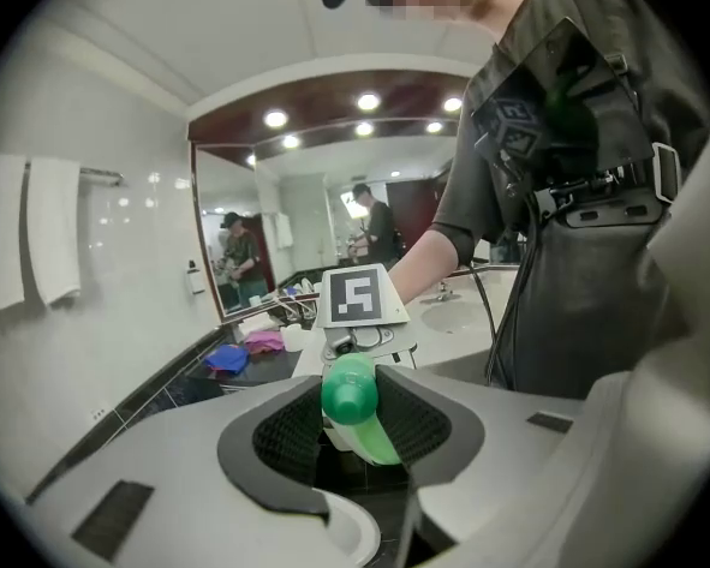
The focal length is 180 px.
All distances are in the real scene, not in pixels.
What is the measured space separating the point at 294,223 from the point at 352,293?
247.7 centimetres

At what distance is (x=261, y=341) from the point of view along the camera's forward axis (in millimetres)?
767

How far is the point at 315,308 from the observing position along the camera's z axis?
1.125m

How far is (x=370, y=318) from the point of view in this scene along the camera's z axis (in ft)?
0.565

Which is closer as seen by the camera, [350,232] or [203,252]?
[203,252]

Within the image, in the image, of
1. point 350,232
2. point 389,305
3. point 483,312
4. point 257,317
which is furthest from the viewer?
point 350,232

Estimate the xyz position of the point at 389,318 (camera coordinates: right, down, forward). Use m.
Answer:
(0.033, 0.033, 0.169)

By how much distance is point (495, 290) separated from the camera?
40.26 inches

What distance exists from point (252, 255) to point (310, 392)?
48.11 inches

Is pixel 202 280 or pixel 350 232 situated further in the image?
pixel 350 232

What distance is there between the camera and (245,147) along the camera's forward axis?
0.886 metres

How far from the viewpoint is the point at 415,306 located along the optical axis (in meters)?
1.039

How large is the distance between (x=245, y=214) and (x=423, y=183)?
2.200 m

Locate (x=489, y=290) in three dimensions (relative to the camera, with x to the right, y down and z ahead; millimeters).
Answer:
(888, 42, 1047)

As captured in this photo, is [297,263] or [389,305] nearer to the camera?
[389,305]

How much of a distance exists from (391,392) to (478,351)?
695mm

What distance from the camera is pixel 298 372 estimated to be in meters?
0.616

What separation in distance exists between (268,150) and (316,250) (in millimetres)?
1508

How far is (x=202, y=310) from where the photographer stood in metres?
0.769

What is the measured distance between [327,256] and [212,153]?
1826 mm

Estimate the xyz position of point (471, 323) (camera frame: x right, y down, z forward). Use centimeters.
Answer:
(55.4, 19.0, 77.4)

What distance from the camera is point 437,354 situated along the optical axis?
0.621 m

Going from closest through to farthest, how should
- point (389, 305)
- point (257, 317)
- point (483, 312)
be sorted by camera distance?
point (389, 305), point (483, 312), point (257, 317)
